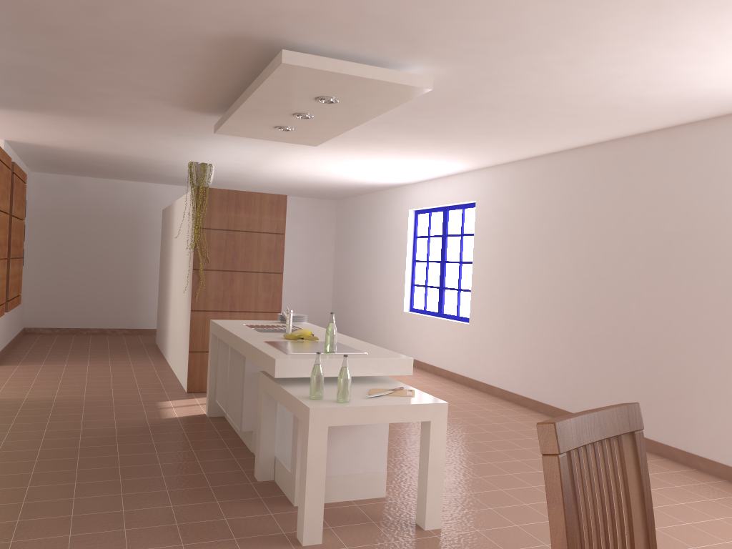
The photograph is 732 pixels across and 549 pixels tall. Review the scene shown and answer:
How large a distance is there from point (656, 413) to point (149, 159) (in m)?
6.23

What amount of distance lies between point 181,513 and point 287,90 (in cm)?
247

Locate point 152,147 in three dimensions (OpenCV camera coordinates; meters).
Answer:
(-2.35, -1.40, 6.97)

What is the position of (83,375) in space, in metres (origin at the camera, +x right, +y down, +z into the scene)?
(-3.00, 1.07, 6.73)

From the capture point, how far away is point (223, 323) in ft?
16.7

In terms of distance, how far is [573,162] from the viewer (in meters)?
5.83

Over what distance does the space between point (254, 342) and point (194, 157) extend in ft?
13.7

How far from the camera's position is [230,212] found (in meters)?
6.24

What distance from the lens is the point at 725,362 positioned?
4.34 m

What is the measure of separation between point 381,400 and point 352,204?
7965 mm

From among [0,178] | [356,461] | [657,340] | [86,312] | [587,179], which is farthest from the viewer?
[86,312]

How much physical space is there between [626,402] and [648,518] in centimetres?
419

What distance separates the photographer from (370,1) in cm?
283

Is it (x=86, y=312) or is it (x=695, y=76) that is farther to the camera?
(x=86, y=312)

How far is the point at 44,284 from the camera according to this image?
32.3 ft

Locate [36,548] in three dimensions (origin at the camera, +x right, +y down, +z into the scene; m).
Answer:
(-1.45, 1.20, 2.79)

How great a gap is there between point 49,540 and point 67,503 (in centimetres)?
44

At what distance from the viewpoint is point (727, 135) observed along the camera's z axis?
14.4ft

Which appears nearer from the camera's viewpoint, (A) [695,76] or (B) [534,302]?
(A) [695,76]

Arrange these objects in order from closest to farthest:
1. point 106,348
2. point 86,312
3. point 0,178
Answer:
point 0,178 < point 106,348 < point 86,312

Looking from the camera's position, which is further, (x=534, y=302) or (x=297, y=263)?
(x=297, y=263)

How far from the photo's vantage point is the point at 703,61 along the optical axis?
3.37 metres

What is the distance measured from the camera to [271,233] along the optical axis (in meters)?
6.43
